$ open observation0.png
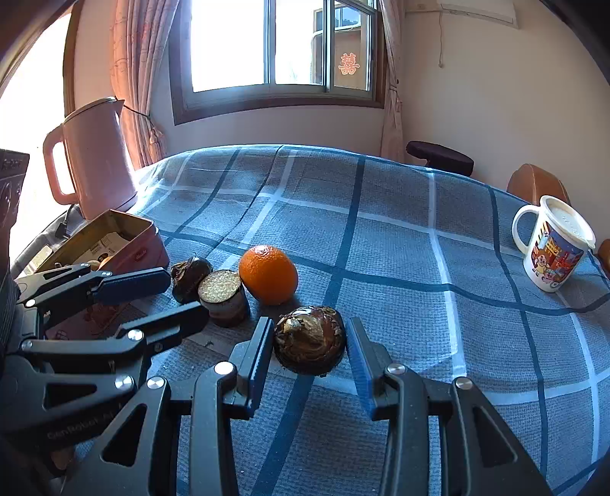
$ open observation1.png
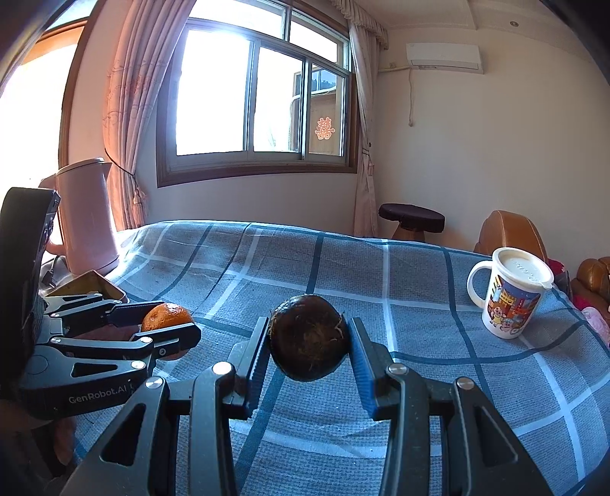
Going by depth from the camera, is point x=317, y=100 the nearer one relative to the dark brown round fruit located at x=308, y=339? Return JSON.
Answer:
{"result": false}
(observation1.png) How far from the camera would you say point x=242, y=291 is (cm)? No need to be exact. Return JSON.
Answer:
{"result_cm": 30}
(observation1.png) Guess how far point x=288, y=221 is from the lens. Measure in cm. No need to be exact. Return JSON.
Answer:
{"result_cm": 175}
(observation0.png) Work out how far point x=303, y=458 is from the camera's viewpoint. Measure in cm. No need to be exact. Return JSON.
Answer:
{"result_cm": 10}
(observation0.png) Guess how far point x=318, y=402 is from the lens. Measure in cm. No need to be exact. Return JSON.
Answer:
{"result_cm": 12}
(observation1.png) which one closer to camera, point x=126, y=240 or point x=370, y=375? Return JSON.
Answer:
{"result": "point x=370, y=375"}
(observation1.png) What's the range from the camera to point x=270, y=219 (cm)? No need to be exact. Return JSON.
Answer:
{"result_cm": 161}
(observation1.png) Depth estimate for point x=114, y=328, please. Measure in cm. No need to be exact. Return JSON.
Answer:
{"result_cm": 14}
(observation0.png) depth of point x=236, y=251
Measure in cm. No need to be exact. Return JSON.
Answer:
{"result_cm": 24}
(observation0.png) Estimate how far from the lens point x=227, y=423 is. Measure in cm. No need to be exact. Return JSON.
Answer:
{"result_cm": 6}
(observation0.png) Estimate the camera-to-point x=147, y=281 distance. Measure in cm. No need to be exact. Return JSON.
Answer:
{"result_cm": 13}
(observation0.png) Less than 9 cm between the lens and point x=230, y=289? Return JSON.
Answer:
{"result": false}
